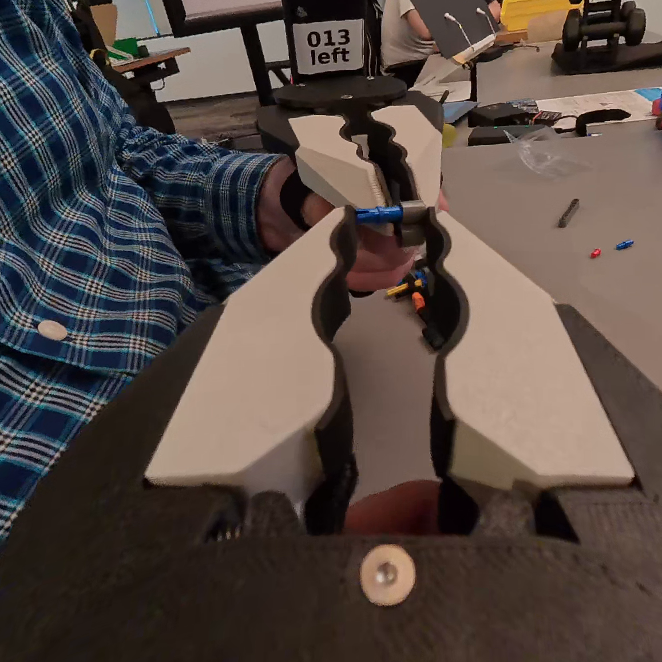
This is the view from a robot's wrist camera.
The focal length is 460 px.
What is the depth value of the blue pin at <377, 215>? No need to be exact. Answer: Around 144 millimeters
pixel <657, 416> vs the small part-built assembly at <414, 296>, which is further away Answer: The small part-built assembly at <414, 296>
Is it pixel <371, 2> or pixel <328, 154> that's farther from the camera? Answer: Pixel <371, 2>
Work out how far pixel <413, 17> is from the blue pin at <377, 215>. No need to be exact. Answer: Around 2105 millimeters
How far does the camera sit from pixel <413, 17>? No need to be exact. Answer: Around 1757 millimeters
